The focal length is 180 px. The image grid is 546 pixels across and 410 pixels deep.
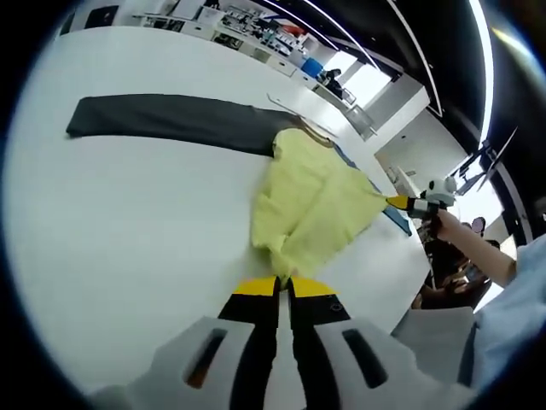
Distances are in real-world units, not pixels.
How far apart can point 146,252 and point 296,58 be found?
302.5 cm

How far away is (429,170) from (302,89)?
452.3cm

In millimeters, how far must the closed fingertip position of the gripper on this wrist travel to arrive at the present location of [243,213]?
74

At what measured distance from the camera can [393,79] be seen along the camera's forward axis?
3634 mm

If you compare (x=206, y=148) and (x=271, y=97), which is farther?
(x=271, y=97)

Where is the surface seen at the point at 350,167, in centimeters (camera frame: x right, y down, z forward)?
(17.7, -8.4, 43.8)

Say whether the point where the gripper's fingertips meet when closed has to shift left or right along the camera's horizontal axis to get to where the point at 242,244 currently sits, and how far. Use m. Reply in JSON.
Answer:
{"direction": "left", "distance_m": 0.033}

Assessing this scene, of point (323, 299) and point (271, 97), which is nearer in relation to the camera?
point (323, 299)

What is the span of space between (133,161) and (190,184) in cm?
6.7

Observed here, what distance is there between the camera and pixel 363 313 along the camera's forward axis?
0.190 m

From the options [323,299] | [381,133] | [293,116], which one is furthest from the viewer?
[381,133]

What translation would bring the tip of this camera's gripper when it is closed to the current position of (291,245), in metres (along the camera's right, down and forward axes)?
(0.012, -0.005, 0.055)

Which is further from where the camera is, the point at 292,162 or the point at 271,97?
the point at 271,97

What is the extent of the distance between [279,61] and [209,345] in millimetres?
2479

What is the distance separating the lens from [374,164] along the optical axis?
760 mm

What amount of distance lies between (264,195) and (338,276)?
136mm

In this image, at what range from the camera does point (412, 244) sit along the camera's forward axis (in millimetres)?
500

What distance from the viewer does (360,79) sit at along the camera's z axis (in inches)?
179.24

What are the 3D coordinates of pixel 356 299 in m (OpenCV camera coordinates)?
(0.099, 0.131, 0.198)

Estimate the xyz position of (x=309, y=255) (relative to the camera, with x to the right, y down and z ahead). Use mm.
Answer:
(30, 61, 190)

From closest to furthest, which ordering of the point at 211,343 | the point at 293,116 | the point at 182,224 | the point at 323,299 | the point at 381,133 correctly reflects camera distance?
the point at 211,343 < the point at 323,299 < the point at 182,224 < the point at 293,116 < the point at 381,133

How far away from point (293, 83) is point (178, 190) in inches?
35.55

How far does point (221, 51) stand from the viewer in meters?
0.525

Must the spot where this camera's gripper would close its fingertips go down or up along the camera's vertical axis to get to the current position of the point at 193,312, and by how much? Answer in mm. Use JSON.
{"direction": "down", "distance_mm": 29}

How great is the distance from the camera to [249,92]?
0.377 meters

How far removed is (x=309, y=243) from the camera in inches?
7.92

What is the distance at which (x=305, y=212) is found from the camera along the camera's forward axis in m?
0.227
